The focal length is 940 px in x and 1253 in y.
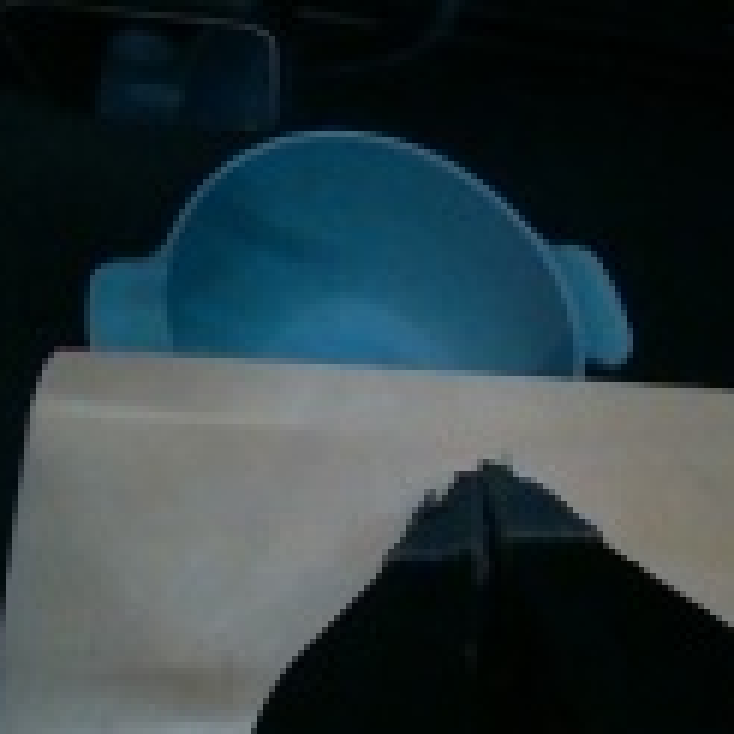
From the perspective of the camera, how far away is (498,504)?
0.125 meters

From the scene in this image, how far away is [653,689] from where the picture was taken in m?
0.083

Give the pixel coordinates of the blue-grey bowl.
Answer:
(367, 265)

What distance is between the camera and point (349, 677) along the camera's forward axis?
0.291 feet

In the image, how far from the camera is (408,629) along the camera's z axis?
0.096m

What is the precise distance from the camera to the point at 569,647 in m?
0.092

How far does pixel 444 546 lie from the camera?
11.4 centimetres
